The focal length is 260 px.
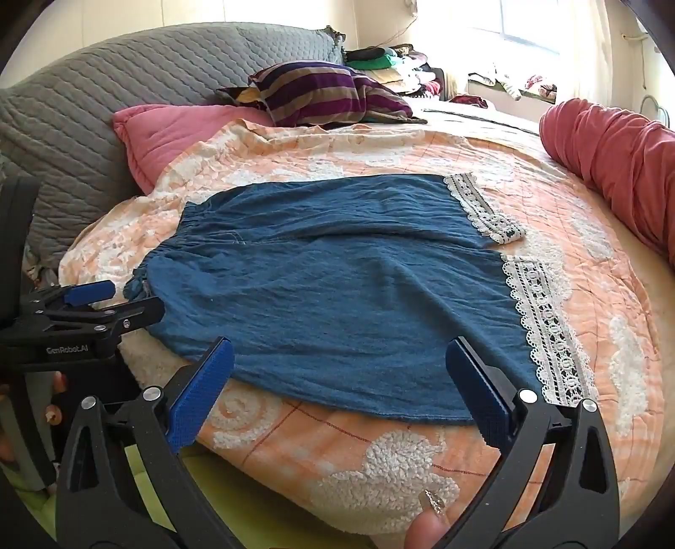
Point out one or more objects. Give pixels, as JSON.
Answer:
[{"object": "lace-trimmed hem", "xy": [548, 320]}, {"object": "bright window", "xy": [527, 21]}]

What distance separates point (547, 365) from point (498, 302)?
0.084m

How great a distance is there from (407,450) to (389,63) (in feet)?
6.834

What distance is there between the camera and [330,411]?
0.162 metres

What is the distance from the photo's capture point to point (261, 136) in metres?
0.634

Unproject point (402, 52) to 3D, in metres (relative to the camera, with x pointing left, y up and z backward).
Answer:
(-0.551, 1.818, -1.559)

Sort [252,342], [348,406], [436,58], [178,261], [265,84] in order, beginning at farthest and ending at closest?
[436,58] → [265,84] → [178,261] → [252,342] → [348,406]

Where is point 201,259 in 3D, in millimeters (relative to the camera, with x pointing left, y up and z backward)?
(170, 13, -296)

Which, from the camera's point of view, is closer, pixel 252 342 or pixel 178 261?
pixel 252 342

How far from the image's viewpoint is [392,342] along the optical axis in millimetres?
193

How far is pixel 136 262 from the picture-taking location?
0.311m

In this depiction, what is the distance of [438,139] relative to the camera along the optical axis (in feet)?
1.972

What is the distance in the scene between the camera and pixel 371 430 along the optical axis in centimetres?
14.9

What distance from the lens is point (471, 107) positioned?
1.219 metres

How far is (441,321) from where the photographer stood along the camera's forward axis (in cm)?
19.9

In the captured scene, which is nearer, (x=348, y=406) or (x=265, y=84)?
(x=348, y=406)

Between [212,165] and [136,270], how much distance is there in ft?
1.369

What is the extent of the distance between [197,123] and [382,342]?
2.500 ft
